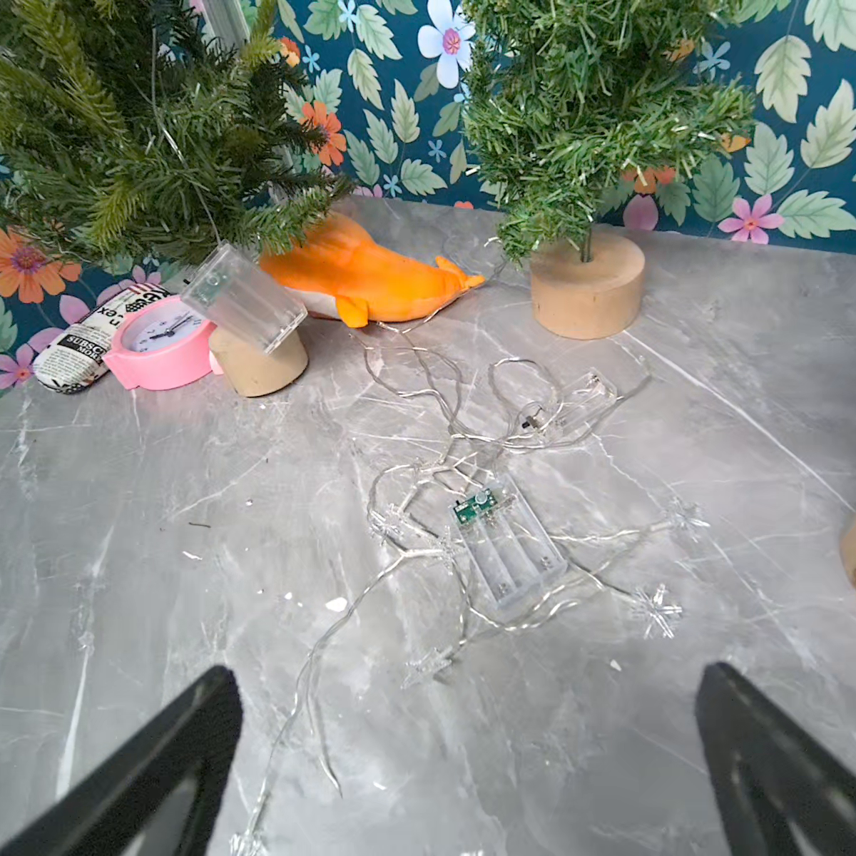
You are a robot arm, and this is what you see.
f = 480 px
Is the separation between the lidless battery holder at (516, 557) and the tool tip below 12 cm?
No.
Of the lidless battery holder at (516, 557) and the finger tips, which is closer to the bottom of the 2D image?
The finger tips.
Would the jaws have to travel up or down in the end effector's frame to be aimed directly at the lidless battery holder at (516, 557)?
Down.
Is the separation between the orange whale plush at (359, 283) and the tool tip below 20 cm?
No.
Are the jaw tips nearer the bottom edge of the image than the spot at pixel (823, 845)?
No.
